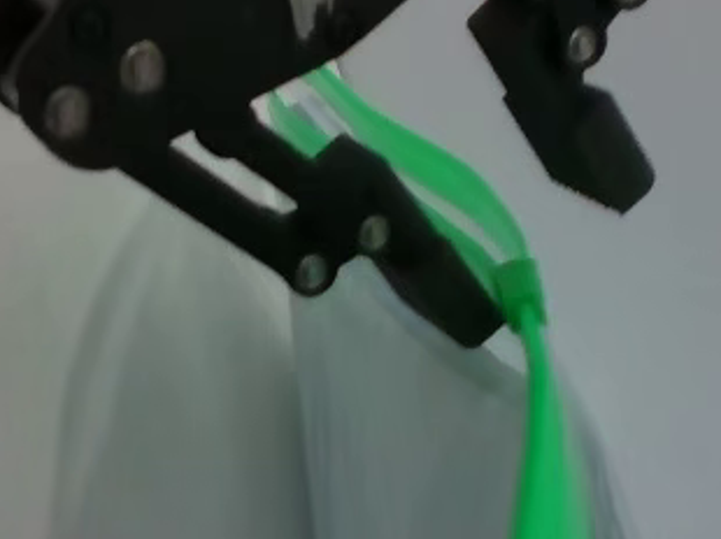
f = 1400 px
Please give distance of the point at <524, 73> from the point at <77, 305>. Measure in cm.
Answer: 18.0
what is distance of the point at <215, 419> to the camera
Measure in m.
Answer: 0.378
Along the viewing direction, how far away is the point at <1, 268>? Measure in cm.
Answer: 34.0
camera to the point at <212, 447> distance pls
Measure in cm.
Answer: 37.2
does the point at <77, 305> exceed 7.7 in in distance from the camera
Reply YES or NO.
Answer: YES
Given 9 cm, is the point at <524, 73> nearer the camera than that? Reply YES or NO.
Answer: NO
